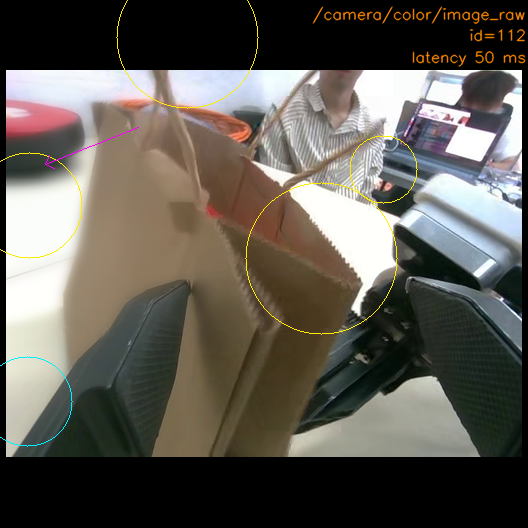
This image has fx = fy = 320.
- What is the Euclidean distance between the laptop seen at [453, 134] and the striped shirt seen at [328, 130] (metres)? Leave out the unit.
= 0.462
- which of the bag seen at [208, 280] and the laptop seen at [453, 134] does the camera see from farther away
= laptop
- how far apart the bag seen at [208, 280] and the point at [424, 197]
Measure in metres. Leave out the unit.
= 0.092
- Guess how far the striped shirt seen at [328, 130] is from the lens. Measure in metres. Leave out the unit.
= 0.918
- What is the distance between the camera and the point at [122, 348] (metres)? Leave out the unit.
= 0.061
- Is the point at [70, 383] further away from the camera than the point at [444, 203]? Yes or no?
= no
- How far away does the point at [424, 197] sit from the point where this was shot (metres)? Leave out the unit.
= 0.126
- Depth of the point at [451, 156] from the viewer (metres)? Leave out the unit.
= 1.055
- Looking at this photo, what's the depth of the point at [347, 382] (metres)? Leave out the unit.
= 0.148
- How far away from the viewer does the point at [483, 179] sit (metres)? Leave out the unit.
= 1.056
